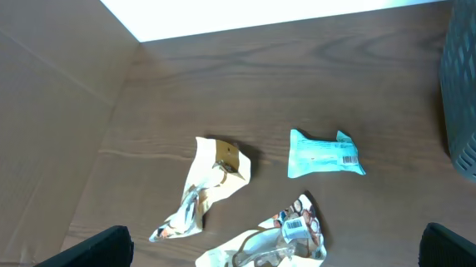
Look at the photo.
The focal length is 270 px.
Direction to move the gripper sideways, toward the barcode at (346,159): right.
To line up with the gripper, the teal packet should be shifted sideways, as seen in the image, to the left.
